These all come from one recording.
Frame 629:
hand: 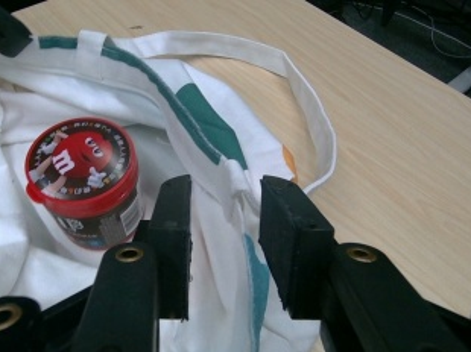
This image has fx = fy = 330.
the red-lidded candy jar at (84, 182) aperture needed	0.062 meters
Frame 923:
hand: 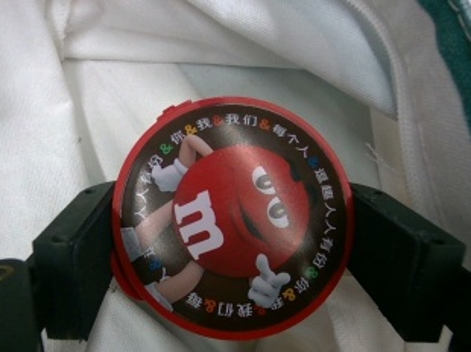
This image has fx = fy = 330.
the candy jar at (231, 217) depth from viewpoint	0.083 meters
